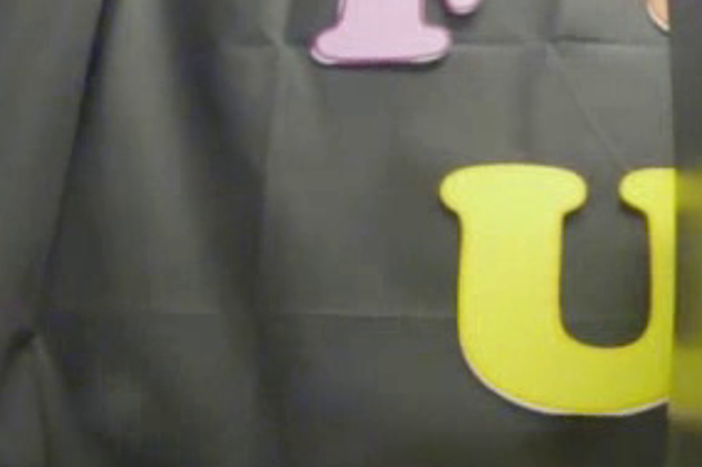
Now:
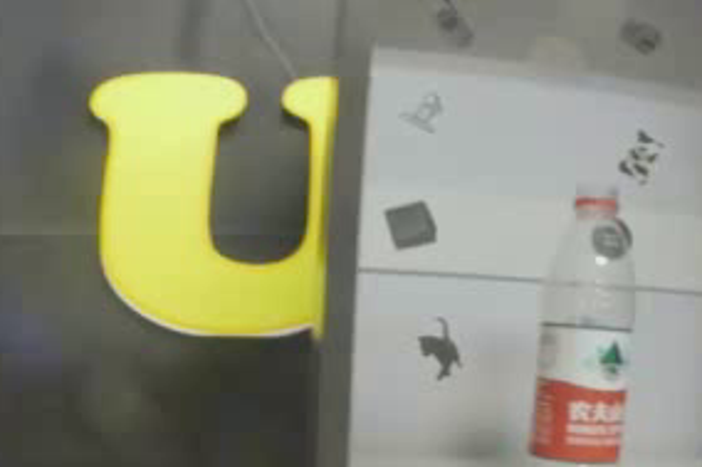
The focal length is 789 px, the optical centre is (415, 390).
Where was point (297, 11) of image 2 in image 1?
[624, 102]
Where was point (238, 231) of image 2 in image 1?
[587, 315]
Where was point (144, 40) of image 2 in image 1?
[482, 131]
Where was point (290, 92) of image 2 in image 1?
[627, 183]
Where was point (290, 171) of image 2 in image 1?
[633, 260]
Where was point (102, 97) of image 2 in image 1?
[451, 187]
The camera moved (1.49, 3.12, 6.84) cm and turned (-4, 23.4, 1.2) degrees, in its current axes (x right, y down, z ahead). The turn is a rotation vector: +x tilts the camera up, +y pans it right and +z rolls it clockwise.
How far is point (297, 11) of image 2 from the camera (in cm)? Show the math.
Same point in image 1: (624, 102)
Lens distortion: too large to triangulate
Estimated depth ≈ 78.6 cm
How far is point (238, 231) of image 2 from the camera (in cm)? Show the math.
Same point in image 1: (587, 315)
Lens distortion: too large to triangulate
Estimated depth ≈ 77.7 cm
